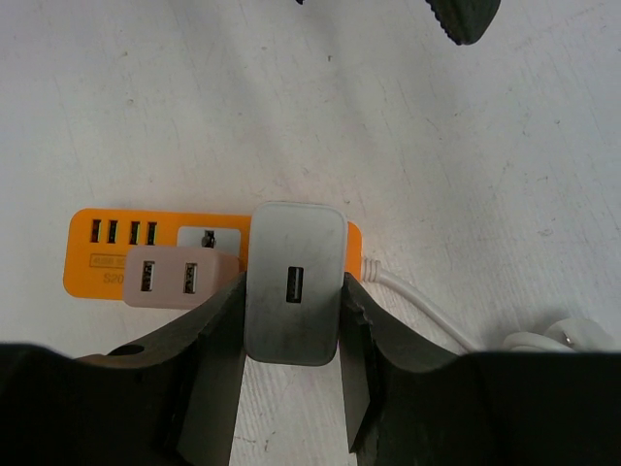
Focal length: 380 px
**Which of the white plug and the beige adapter is the camera farther from? Answer in a sentence.**
Measured from the camera, the farther of the white plug and the beige adapter is the beige adapter.

**Is the white plug more than 2in in width? True or false?**
False

**Give the true size of the white plug along its longest axis. Give it in inches. Answer in a sentence.**
Measured along its longest side, the white plug is about 2in.

**Quick one: depth of the orange power strip? Give it in inches. Answer in a sentence.**
The image puts the orange power strip at a depth of 8in.

**What distance is there between the orange power strip at pixel [97, 277] and the white plug at pixel [294, 284]? Give it in inches. Answer in a sentence.**
The Euclidean distance from the orange power strip to the white plug measures 5in.

